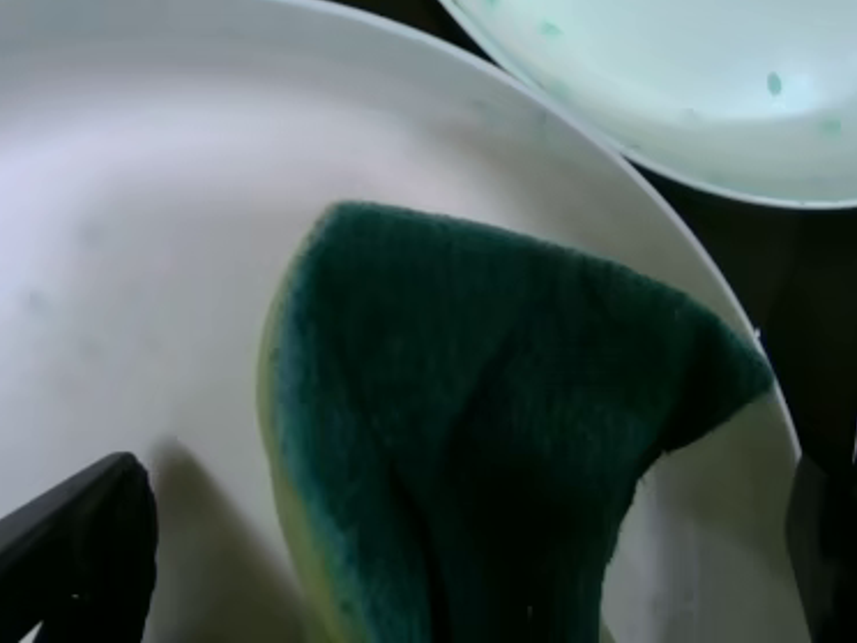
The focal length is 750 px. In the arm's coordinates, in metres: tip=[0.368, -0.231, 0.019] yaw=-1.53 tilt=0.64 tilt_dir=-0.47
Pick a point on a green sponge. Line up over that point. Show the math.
Green sponge: at (496, 369)
Where the gripper would land: (465, 495)
Offset right in the image: about 0.000 m
Offset up in the image: about 0.017 m
Image right, in the arm's axes = (cos(yaw), sin(yaw)) = (cos(-1.53), sin(-1.53)) = (0.041, -0.999)
Image up, in the arm's axes = (-sin(yaw), cos(yaw)) = (0.999, 0.041)
Move = offset right * image right + offset up * image up = 0.000 * (0.041, -0.999) + 0.017 * (0.999, 0.041) = (0.017, 0.001) m
Goal = tip + move = (0.368, -0.231) + (0.017, 0.001) = (0.385, -0.230) m
Distance to move = sqrt(0.017^2 + 0.001^2) = 0.017 m
Lined up already (within 0.02 m)? 0.017 < 0.02, so yes
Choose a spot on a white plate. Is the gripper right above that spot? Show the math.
White plate: at (44, 157)
Where the gripper would land: (465, 495)
Offset right in the image: about -0.053 m
Offset up in the image: about 0.043 m
Image right, in the arm's axes = (cos(yaw), sin(yaw)) = (cos(-1.53), sin(-1.53)) = (0.041, -0.999)
Image up, in the arm's axes = (-sin(yaw), cos(yaw)) = (0.999, 0.041)
Move = offset right * image right + offset up * image up = -0.053 * (0.041, -0.999) + 0.043 * (0.999, 0.041) = (0.041, 0.055) m
Goal = tip + move = (0.368, -0.231) + (0.041, 0.055) = (0.409, -0.176) m
Distance to move = sqrt(0.041^2 + 0.055^2) = 0.069 m
Lined up (within 0.02 m)? 0.069 >= 0.02, so no
